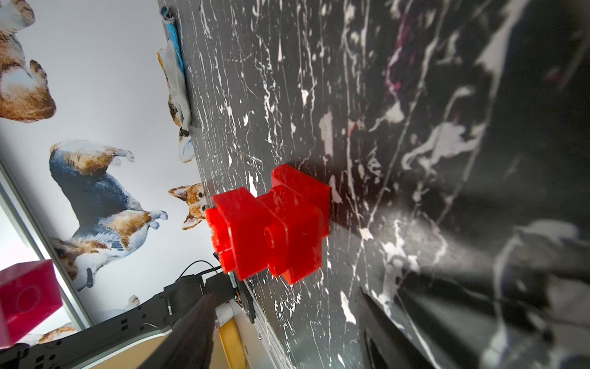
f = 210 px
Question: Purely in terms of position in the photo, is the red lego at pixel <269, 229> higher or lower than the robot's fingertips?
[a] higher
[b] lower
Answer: [a]

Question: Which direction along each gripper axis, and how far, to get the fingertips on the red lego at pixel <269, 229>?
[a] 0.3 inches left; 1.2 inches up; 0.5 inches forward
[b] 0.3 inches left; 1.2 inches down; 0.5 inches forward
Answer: [a]

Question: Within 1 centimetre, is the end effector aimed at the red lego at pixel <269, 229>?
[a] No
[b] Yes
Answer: [a]

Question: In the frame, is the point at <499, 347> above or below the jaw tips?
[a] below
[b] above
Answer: [a]

